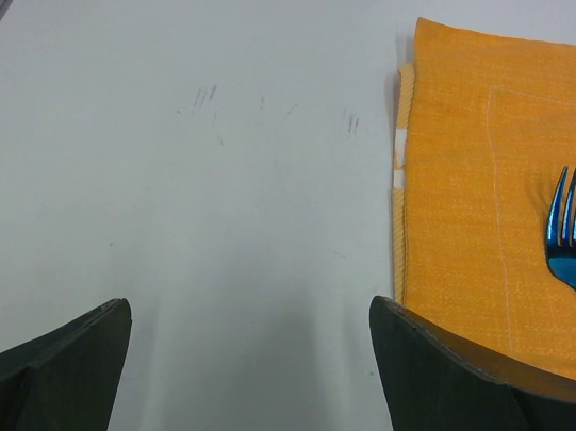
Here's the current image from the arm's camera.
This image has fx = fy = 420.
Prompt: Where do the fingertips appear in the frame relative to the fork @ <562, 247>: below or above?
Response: In the frame, the fingertips are below the fork @ <562, 247>.

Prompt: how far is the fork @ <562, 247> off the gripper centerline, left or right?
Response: Roughly 15.6 cm to the right.

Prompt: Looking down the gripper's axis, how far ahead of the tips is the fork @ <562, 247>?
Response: 5.5 cm more.

